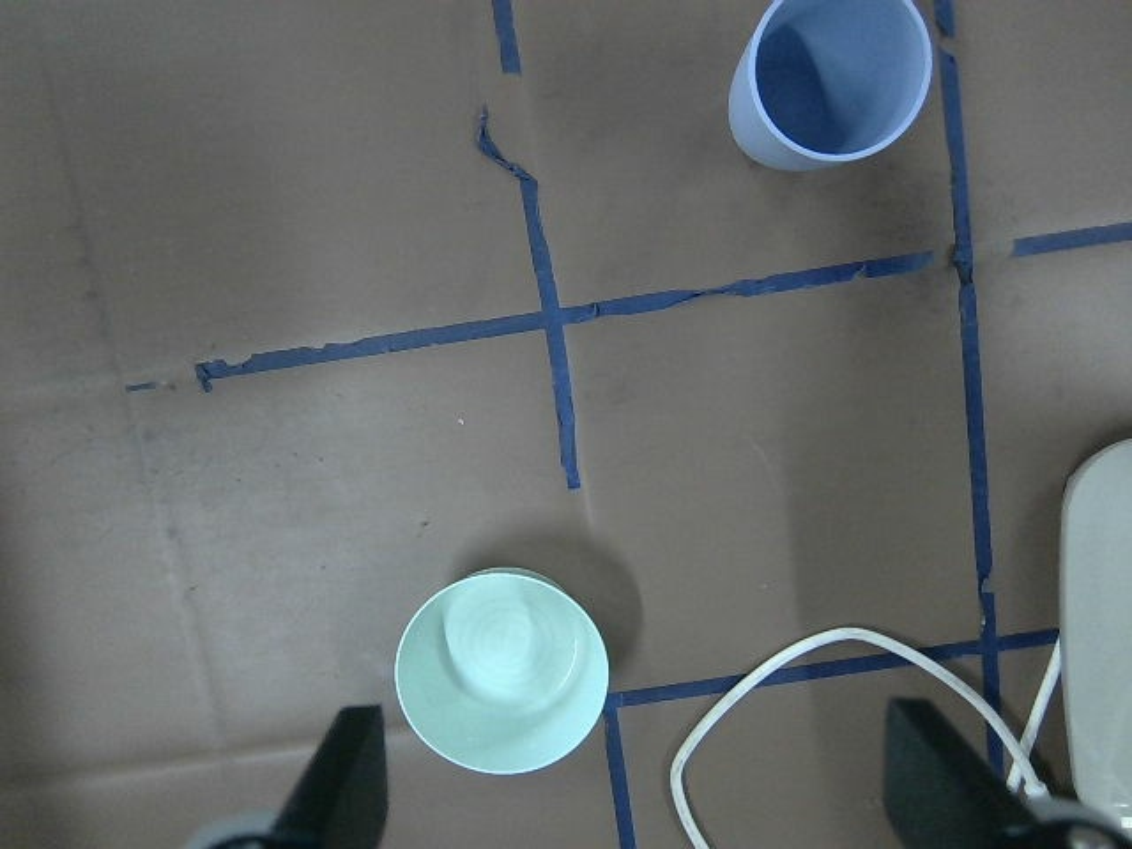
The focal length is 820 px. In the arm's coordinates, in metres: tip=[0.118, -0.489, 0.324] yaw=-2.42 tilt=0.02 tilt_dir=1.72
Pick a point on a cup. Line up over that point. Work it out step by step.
Cup: pixel (501, 676)
Going straight down, the gripper lands at: (597, 465)
Gap right in the image ≈ -0.060 m
Gap up in the image ≈ -0.129 m
Image right, in the arm's axes = (cos(yaw), sin(yaw)) = (cos(-2.42), sin(-2.42)) = (-0.751, -0.661)
Image up, in the arm's axes = (-sin(yaw), cos(yaw)) = (0.661, -0.751)
Move = gap right × image right + gap up × image up = -0.060 × (-0.751, -0.661) + (-0.129) × (0.661, -0.751) = (-0.040, 0.137) m
New position = tip + move = (0.118, -0.489) + (-0.040, 0.137) = (0.078, -0.352) m
Length of the move = √((-0.040)² + 0.137²) = 0.143 m
Lined up before the move (within 0.02 m)? 0.143 ≥ 0.02, so no
